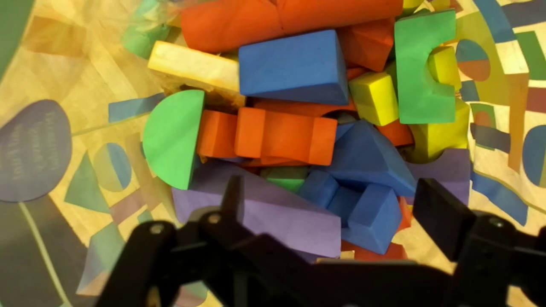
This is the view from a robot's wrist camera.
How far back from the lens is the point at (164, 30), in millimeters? 337
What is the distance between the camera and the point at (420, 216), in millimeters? 154
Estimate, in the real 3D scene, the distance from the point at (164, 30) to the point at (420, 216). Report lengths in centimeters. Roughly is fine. 31
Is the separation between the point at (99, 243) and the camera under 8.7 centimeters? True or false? false
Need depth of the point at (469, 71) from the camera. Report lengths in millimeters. 246
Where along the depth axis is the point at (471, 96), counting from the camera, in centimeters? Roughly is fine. 26
